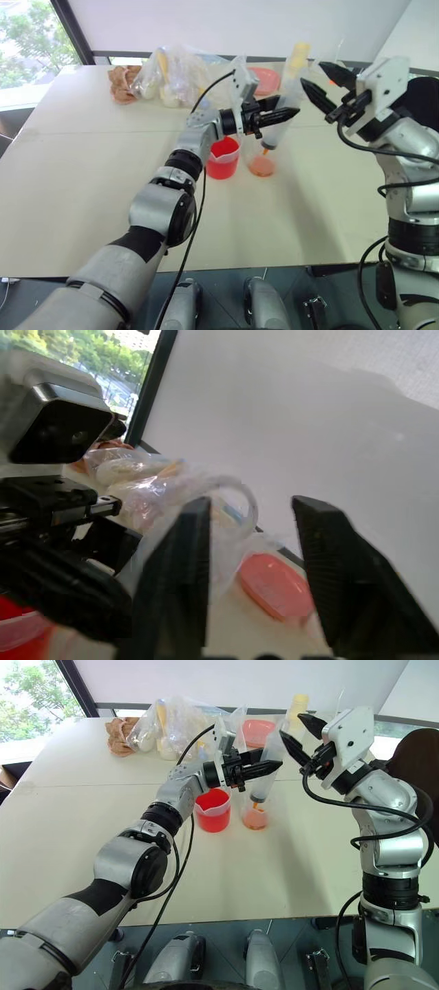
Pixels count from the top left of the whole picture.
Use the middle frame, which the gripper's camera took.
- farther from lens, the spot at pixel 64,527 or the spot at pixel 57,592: The spot at pixel 64,527
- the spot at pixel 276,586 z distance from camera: 45.9 centimetres
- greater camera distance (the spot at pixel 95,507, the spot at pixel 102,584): The spot at pixel 95,507
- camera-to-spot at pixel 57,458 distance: 14.3 centimetres
